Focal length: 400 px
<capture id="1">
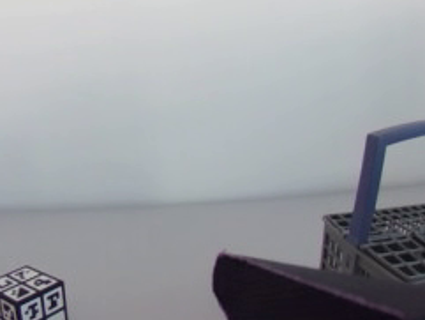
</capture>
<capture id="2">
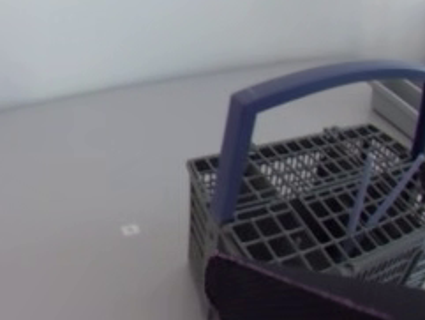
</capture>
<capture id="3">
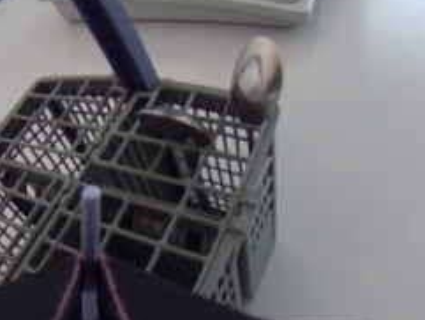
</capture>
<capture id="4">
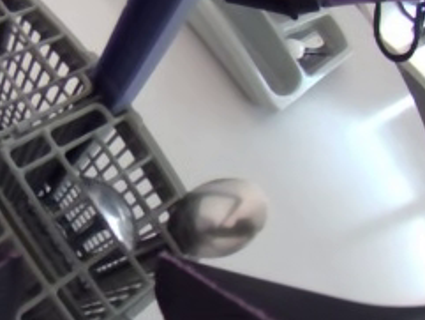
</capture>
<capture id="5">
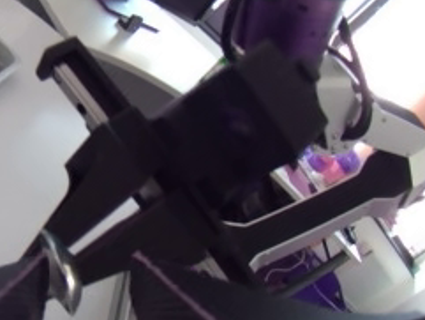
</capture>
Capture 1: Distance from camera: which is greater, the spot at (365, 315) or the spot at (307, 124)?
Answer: the spot at (307, 124)
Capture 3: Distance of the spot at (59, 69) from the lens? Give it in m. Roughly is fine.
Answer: 0.44 m
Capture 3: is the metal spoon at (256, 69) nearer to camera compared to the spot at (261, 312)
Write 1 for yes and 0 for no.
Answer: 1
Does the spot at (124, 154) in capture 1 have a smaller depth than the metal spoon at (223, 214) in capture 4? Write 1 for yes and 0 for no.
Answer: 0
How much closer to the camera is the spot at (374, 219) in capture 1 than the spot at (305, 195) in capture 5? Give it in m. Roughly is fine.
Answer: 1.32 m
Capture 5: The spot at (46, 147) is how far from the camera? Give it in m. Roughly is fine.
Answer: 0.57 m
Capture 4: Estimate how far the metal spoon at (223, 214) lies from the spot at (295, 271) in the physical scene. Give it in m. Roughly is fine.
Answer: 0.23 m
